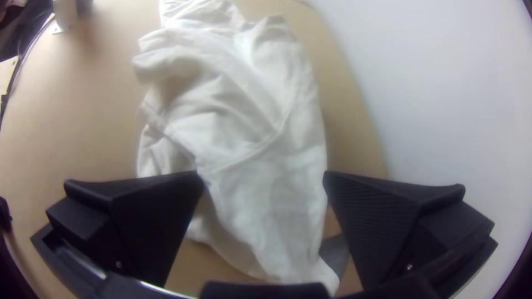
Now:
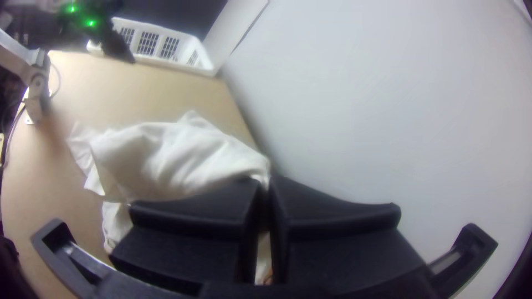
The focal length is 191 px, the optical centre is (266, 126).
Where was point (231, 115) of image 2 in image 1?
[330, 44]
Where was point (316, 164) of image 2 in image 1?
[412, 120]
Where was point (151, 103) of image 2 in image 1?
[238, 9]
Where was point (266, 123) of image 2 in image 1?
[358, 65]
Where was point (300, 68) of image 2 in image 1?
[401, 13]
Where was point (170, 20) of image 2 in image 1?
out of view
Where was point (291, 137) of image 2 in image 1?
[387, 85]
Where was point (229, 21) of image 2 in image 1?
out of view
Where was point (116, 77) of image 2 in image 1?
out of view
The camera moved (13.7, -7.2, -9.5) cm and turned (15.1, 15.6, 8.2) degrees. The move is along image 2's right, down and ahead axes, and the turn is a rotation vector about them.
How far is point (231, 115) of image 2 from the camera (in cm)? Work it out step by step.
Match in image 1: (330, 44)
Lens distortion: too large to triangulate
Depth ≈ 66.7 cm
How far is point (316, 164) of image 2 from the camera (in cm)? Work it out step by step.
Match in image 1: (412, 120)
Lens distortion: too large to triangulate
Depth ≈ 65.9 cm
